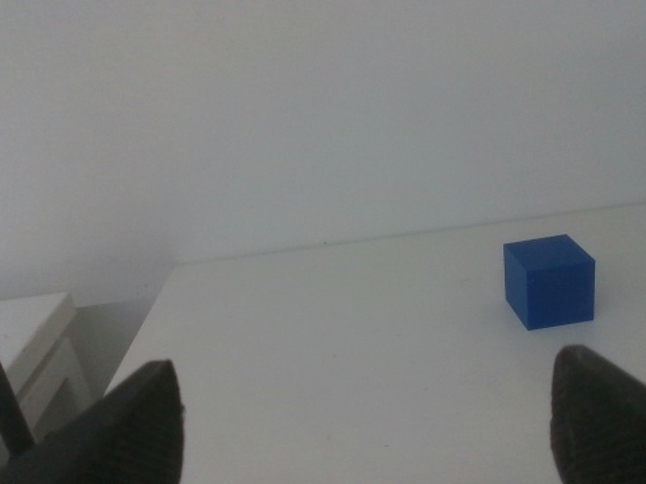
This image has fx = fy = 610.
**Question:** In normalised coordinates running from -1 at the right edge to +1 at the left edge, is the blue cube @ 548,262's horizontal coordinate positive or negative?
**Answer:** Negative.

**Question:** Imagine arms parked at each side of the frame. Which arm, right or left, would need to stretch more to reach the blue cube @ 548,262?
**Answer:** Left.

